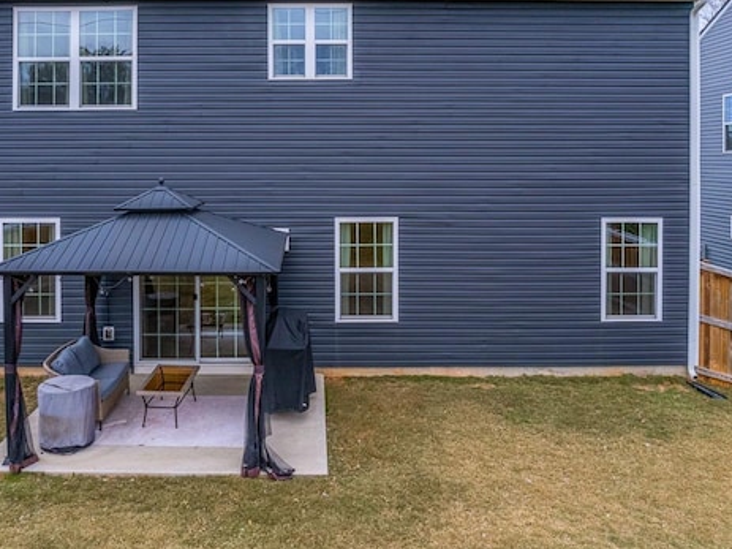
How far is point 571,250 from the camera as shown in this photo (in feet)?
31.9

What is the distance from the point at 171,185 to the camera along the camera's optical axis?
9156 millimetres

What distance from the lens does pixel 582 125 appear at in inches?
381

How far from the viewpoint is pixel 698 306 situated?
991 centimetres

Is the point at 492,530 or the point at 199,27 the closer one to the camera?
the point at 492,530

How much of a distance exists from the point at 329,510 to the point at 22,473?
9.80ft

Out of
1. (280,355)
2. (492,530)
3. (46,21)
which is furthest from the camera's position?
(46,21)

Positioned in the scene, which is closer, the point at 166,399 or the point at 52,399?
the point at 52,399

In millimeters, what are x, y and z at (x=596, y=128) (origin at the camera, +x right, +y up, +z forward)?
(3418, 2171, 9693)

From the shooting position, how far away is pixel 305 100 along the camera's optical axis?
925 centimetres

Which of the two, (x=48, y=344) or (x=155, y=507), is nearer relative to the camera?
(x=155, y=507)

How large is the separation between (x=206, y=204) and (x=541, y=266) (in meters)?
5.08

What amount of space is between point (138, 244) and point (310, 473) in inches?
114

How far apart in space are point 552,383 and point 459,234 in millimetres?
2514

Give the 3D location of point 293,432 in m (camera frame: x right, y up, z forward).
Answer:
(-0.83, -1.78, 7.13)

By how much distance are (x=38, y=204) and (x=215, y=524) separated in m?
6.08

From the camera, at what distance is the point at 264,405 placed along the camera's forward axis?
22.5 ft

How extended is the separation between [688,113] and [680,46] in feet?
3.24

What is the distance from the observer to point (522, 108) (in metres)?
9.56

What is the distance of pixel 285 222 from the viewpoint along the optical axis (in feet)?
30.5

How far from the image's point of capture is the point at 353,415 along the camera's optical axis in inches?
306

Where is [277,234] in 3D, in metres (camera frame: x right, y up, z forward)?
(-1.26, 0.56, 8.86)

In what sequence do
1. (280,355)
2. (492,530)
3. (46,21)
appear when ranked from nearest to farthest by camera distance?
(492,530), (280,355), (46,21)
